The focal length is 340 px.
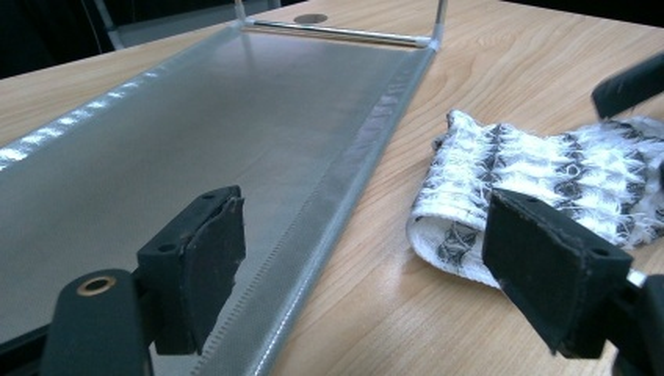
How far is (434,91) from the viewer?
30.9 centimetres

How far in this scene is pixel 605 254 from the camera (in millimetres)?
65

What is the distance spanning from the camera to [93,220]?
20.8 centimetres

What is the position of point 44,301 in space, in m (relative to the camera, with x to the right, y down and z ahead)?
(-0.143, 0.056, 0.168)

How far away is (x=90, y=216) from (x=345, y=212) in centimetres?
15.9

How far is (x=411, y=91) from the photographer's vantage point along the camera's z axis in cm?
30.4

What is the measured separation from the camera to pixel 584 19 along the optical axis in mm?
437

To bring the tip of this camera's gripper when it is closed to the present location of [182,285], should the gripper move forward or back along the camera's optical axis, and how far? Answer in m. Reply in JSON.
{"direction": "back", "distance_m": 0.045}

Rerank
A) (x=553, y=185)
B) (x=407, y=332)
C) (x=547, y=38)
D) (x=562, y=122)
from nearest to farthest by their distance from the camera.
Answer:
(x=407, y=332), (x=553, y=185), (x=562, y=122), (x=547, y=38)

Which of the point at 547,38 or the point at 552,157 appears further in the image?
the point at 547,38

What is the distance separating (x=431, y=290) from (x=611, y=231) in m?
0.09

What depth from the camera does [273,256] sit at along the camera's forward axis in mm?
181

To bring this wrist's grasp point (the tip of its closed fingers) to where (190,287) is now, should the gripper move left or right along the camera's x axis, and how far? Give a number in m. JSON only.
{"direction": "left", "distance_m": 0.039}

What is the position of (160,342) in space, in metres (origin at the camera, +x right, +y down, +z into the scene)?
(-0.037, 0.033, 0.073)

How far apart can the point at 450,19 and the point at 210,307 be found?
0.50 m

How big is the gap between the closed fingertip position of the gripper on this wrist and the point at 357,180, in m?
0.11

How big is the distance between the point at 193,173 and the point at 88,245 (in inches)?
2.95

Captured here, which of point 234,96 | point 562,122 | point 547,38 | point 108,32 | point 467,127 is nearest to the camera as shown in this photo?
point 467,127

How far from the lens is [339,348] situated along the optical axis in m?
0.14

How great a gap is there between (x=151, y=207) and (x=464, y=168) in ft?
0.61

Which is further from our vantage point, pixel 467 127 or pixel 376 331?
pixel 467 127

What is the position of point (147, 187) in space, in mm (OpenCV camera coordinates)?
(-125, -1, 229)

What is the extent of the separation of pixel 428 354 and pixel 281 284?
0.07 meters

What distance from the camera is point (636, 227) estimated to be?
163 millimetres

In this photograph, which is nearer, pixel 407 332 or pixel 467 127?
pixel 407 332

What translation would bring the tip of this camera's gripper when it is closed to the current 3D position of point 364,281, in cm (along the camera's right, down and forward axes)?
(0.6, 3.8, 5.5)

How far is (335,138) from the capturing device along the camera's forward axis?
260 mm
